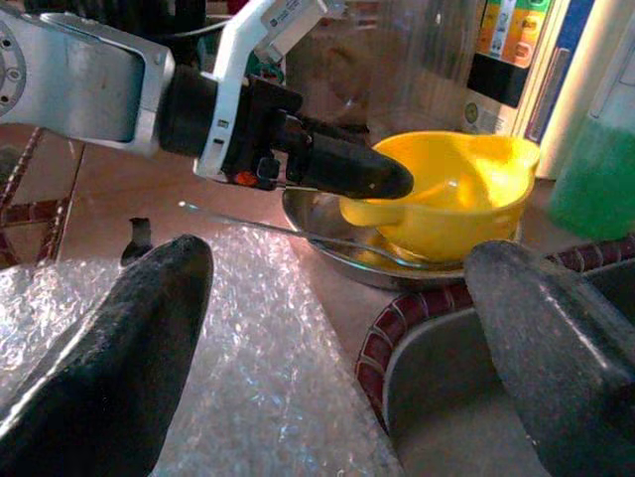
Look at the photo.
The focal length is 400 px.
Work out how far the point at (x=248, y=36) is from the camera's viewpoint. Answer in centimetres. Estimated at 19.2 cm.
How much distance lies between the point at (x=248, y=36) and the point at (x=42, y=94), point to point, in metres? Close to 0.097 m.
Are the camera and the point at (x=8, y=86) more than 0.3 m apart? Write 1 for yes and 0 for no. 0
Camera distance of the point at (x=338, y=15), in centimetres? About 38.4 cm from the camera.
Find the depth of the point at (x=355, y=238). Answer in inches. It's about 10.9 in away.
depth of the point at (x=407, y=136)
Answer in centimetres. Somewhere near 29.8 cm.
